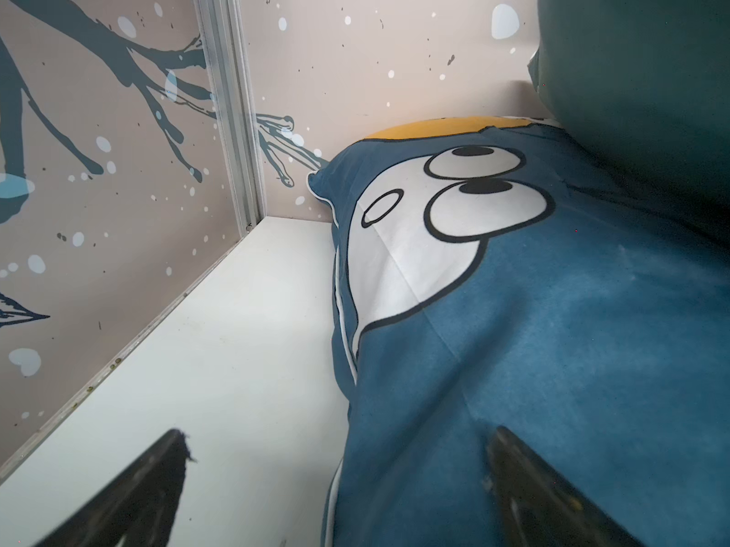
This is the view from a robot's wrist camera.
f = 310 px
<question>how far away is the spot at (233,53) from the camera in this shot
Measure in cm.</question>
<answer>39.6 centimeters</answer>
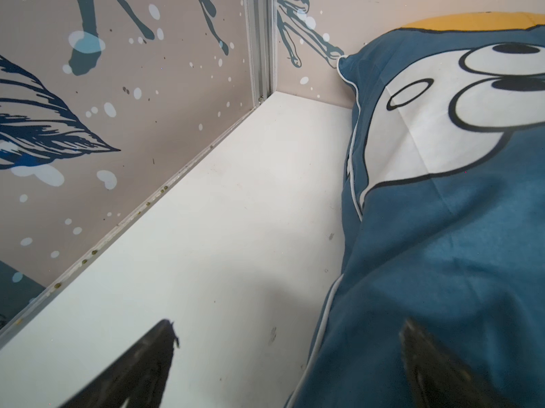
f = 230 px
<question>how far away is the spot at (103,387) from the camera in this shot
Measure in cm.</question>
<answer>6.6 centimeters</answer>
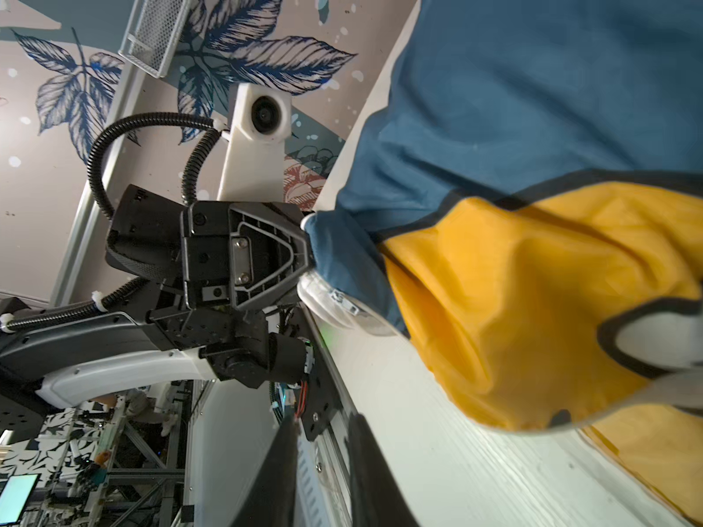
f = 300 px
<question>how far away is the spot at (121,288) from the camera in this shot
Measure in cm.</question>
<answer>28.9 centimeters</answer>
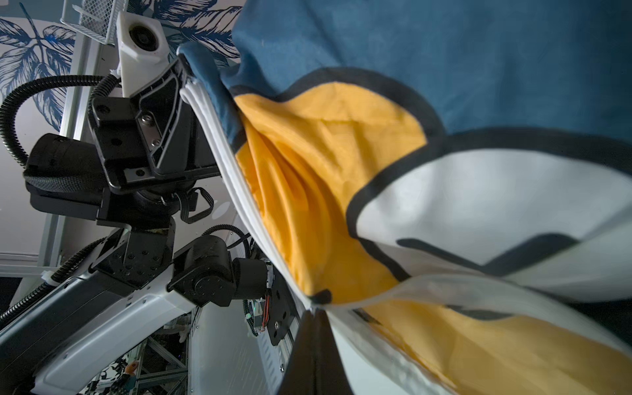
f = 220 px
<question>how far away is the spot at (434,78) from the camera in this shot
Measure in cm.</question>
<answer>6.8 centimeters</answer>
